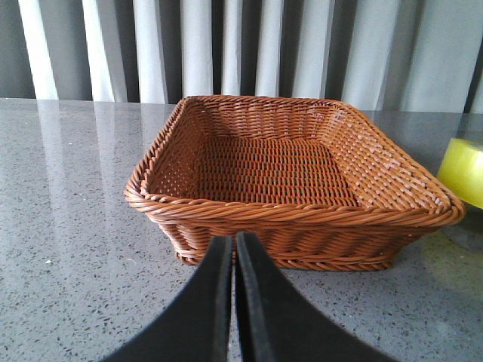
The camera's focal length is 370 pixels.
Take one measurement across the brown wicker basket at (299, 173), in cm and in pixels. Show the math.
True span: about 24.1 cm
Edges: (132, 175), (449, 190)
Apparent span = sqrt((449 - 132)^2 + (190 - 175)^2) = 317 px
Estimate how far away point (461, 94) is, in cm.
75.6
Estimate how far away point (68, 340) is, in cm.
22.9
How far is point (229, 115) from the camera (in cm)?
55.2
